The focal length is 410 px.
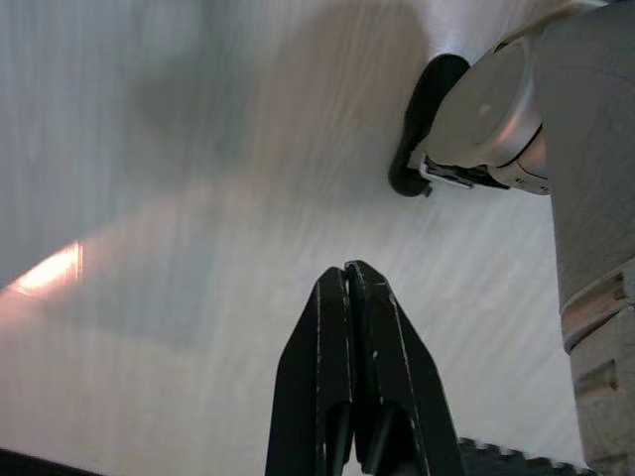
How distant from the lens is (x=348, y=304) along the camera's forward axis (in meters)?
0.084

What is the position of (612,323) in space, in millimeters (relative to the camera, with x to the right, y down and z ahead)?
(89, 26, 120)

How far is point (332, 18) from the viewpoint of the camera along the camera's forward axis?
0.538 m

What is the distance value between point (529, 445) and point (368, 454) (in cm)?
93.0

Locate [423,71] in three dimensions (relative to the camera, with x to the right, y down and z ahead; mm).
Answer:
(143, -226, 547)

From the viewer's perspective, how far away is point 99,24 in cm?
54.9

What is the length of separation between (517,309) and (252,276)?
1.506ft

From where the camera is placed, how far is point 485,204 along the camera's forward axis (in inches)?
24.12

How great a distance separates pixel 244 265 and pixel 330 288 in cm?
60.7

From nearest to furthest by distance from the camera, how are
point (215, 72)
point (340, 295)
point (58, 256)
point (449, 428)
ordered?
point (449, 428) → point (340, 295) → point (215, 72) → point (58, 256)

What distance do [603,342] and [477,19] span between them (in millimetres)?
523

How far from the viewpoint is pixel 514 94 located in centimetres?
21.6

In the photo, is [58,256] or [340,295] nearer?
[340,295]

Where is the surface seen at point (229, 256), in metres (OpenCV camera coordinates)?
(-0.149, 0.033, 0.676)

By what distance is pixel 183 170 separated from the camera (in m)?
0.619

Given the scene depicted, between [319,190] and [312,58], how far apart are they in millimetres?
188

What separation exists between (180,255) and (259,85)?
12.17 inches

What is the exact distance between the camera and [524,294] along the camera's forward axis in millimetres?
672

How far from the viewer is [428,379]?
7.0cm

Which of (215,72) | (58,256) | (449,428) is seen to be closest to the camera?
(449,428)

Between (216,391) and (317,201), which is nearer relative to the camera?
(317,201)

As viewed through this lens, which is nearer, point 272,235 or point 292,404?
point 292,404

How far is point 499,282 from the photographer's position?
2.185 feet
